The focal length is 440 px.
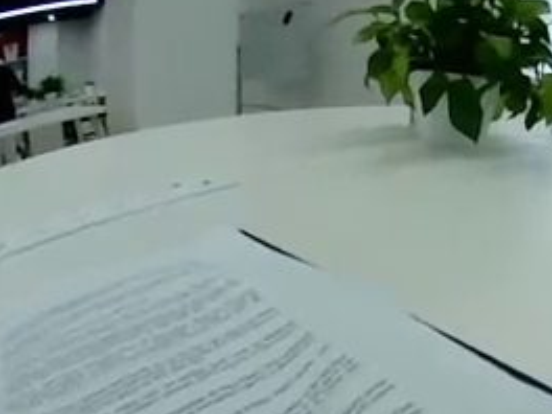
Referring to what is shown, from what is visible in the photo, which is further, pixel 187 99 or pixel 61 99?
pixel 61 99

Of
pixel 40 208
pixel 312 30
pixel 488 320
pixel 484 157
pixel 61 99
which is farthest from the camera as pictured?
pixel 61 99

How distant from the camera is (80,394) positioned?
156 mm

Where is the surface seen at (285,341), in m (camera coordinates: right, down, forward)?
(0.003, 0.058, 0.183)

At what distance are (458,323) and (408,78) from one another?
525 millimetres

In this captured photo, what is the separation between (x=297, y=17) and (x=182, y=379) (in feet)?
10.759

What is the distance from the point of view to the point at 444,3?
2.174 feet

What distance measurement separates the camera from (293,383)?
0.157m

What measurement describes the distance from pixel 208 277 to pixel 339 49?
300.7 cm

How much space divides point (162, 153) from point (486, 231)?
20.04 inches

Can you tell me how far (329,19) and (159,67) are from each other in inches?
49.47

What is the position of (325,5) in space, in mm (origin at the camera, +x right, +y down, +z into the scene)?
(289, -1528, 3052)

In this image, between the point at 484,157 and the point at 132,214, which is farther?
the point at 484,157

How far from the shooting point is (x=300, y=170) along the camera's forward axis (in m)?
0.524

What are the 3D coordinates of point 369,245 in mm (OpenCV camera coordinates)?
(65, 27, 305)

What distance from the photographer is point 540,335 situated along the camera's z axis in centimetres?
19.0

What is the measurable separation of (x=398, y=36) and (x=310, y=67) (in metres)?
2.626

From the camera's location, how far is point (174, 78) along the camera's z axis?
2674mm

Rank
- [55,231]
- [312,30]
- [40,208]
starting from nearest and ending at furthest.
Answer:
[55,231] < [40,208] < [312,30]

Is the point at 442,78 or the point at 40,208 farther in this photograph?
the point at 442,78

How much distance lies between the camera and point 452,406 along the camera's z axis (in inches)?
5.40

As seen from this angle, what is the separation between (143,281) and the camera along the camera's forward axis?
24.6cm

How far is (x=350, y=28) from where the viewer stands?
2.878m
